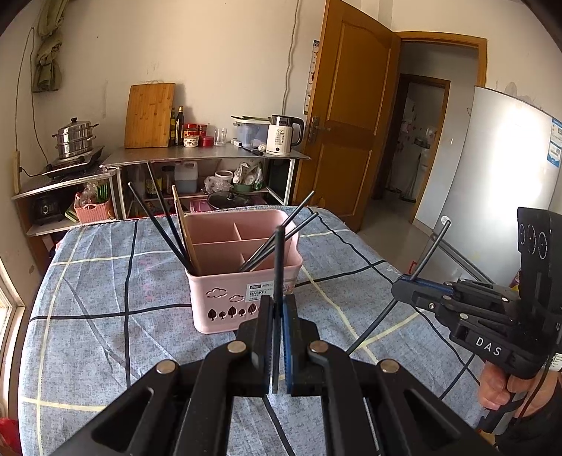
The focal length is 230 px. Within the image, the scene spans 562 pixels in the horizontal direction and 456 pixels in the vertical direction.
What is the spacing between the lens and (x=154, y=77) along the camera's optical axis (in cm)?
108.6

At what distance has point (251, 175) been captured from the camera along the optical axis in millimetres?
1608

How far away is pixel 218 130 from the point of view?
4.476 ft

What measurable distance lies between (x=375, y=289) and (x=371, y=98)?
1601mm

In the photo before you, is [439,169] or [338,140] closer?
[338,140]

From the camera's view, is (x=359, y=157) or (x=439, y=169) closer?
(x=359, y=157)

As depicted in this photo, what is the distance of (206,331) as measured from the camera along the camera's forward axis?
28.9 cm

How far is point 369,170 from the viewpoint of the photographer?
1.816 m

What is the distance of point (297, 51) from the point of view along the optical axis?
138.1cm

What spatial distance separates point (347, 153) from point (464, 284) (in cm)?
162.9

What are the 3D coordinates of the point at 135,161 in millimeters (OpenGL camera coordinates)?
(-715, 340, -935)

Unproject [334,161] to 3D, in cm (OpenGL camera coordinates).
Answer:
(39.7, 49.5, -161.4)

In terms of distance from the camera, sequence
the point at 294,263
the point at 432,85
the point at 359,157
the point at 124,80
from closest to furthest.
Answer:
the point at 294,263
the point at 124,80
the point at 359,157
the point at 432,85

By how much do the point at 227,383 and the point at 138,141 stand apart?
1572 mm

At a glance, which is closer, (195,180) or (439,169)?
(195,180)

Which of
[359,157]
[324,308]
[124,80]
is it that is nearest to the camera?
[324,308]

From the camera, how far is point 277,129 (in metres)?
1.228

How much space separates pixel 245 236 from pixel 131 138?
53.89 inches

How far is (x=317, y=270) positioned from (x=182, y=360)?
0.302 meters

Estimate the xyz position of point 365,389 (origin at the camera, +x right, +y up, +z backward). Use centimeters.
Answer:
(3.0, -5.6, -6.1)

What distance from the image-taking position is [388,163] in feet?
10.083

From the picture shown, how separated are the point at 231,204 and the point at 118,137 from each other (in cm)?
93.7

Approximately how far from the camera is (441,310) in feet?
0.431
